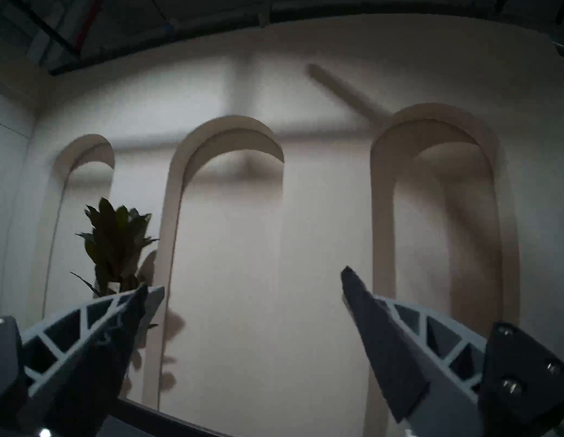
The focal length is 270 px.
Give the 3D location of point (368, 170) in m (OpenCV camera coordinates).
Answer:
(0.487, -0.268, 1.513)

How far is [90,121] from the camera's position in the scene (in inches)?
78.13

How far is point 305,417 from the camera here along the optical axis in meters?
1.282

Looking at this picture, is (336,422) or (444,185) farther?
(444,185)

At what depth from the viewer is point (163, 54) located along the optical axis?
6.569 feet

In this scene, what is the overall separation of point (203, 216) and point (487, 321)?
187.0 cm

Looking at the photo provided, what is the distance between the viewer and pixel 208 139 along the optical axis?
1959 mm

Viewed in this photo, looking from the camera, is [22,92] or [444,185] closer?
[444,185]

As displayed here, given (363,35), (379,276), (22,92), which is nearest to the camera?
(379,276)

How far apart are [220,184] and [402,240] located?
4.063ft

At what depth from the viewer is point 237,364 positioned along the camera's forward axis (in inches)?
61.85

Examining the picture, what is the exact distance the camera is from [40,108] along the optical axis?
7.011ft

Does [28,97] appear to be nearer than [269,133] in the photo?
No

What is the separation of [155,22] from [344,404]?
5.070m

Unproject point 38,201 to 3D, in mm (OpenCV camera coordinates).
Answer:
(-2094, -153, 1899)

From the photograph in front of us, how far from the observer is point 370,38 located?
67.25 inches

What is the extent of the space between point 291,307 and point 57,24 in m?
5.005

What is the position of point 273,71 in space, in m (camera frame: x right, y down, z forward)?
(-0.043, -1.018, 1.773)

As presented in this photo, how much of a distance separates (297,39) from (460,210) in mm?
1563

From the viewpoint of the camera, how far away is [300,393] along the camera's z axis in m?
1.315

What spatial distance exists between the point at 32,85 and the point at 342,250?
3.160 m

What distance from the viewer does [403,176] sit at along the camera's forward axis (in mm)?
1662

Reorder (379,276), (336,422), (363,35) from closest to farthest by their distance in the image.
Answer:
(336,422) → (379,276) → (363,35)
